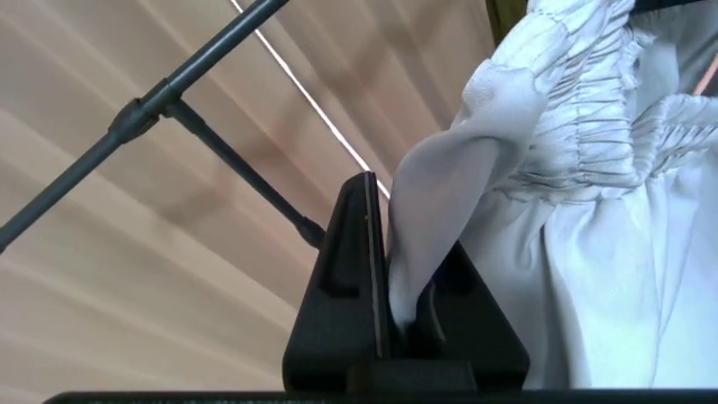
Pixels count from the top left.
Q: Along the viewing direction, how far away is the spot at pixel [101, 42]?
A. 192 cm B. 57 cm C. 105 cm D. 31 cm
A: B
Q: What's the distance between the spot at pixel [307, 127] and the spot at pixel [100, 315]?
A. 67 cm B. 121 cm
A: A
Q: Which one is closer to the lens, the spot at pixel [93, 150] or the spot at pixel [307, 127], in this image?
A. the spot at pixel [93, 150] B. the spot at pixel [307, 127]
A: A
